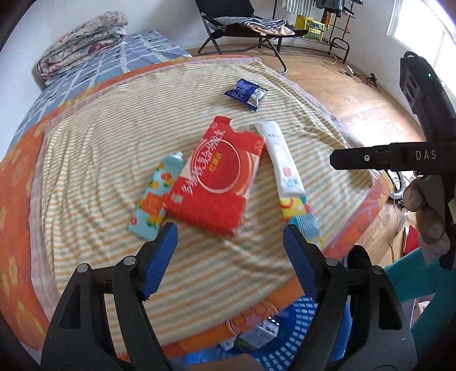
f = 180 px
For my lab report, what is the width of the red box?
[A] 5.1 centimetres
[B] 7.5 centimetres
[C] 3.4 centimetres
[B] 7.5 centimetres
In terms of depth, which comes first from the camera: the red box or the dark blue snack wrapper?
[A] the red box
[B] the dark blue snack wrapper
[A] the red box
From where this photo was taken, how far away is the long white packet at (288, 174)?
[A] 39.2 centimetres
[B] 74.3 centimetres
[C] 20.7 centimetres
[D] 140.8 centimetres
[C] 20.7 centimetres
Which is nearer to the camera, would you say: the striped blanket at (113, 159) or the light blue flowered packet at (156, 196)?
[A] the striped blanket
[B] the light blue flowered packet
[B] the light blue flowered packet
